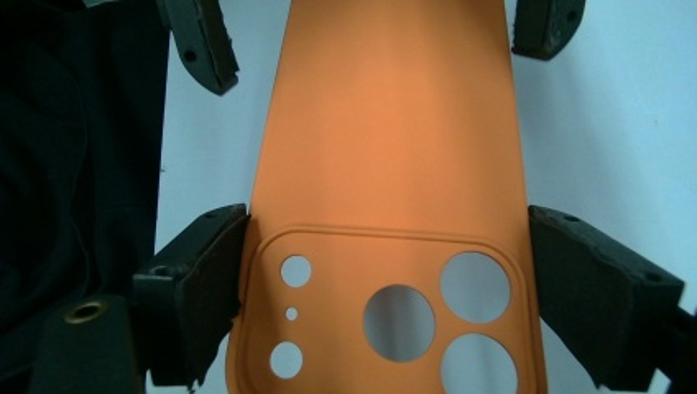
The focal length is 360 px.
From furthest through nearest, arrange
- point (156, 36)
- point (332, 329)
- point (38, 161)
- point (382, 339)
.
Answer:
point (156, 36)
point (38, 161)
point (382, 339)
point (332, 329)

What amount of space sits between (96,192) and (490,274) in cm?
27.6

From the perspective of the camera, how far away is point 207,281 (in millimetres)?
68

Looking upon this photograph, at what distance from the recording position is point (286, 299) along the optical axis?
78 mm

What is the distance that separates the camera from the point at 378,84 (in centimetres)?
9.5

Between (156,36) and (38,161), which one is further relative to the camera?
(156,36)

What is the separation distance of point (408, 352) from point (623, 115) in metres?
0.17

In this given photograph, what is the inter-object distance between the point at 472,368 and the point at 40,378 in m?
0.15

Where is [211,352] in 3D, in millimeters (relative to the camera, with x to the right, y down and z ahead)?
(-27, 31, 71)

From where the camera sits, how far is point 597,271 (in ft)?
0.21

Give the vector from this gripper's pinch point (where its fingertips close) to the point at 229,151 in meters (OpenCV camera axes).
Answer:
(-0.072, -0.030, 0.076)

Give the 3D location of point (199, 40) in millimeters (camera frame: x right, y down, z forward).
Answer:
(-43, -45, 103)

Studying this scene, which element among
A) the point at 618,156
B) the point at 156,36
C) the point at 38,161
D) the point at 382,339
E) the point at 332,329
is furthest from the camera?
the point at 156,36

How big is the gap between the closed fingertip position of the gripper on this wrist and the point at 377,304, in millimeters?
65

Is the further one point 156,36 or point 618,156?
point 156,36

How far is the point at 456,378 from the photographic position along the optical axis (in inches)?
5.93

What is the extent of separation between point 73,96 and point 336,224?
31.1cm

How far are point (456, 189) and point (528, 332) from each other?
3.6 cm

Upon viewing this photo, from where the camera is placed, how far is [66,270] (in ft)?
0.84

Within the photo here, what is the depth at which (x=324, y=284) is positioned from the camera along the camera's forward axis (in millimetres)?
79

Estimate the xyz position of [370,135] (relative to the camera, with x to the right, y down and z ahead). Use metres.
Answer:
(0.006, -0.016, 0.091)

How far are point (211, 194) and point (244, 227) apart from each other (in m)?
0.11

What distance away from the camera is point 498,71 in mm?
98

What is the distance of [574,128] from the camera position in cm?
18.7

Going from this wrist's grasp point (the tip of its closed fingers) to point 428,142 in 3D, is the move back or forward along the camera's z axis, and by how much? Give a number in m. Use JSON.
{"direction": "back", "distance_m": 0.022}

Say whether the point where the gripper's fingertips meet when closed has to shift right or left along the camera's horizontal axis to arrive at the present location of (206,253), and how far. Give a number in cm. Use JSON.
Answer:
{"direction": "left", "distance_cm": 3.6}
